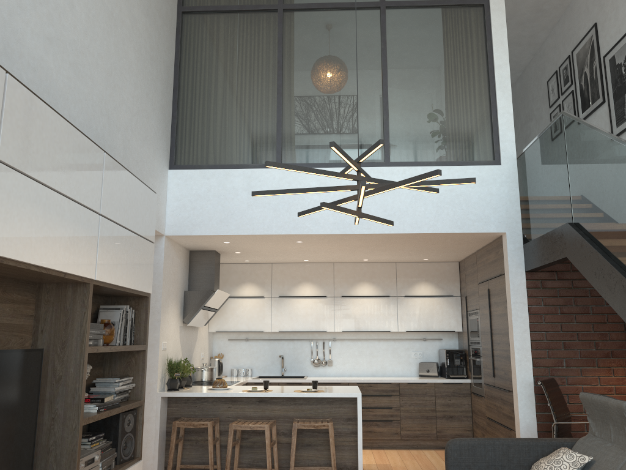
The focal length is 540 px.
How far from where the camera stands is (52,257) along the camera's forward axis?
2.66 metres

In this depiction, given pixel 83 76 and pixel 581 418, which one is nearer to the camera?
pixel 83 76

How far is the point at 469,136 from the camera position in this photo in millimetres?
5673

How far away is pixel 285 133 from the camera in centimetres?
576

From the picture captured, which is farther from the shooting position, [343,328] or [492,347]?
[343,328]

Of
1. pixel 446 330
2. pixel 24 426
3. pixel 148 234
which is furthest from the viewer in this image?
pixel 446 330

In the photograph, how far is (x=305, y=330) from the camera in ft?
24.2

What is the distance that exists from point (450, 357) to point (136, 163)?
465cm

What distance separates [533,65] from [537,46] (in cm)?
34

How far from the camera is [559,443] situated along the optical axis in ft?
12.5

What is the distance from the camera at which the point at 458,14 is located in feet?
19.5

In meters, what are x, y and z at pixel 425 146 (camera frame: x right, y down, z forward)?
(1.17, -0.92, 5.67)

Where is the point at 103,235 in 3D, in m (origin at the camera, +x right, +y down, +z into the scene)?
(-1.26, 0.01, 3.26)

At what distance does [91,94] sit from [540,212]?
3.97m

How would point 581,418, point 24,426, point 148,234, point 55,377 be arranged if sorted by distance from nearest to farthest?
point 24,426 < point 55,377 < point 148,234 < point 581,418

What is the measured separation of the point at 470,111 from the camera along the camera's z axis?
5.73 m

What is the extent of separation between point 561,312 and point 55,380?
4.44m

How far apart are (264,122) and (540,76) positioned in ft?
15.2

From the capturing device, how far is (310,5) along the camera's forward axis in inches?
236

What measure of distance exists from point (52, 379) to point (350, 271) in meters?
4.90

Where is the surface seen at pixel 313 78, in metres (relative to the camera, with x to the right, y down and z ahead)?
(0.01, -1.70, 5.87)

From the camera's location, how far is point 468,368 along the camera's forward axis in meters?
7.00

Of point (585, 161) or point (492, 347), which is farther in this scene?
point (492, 347)
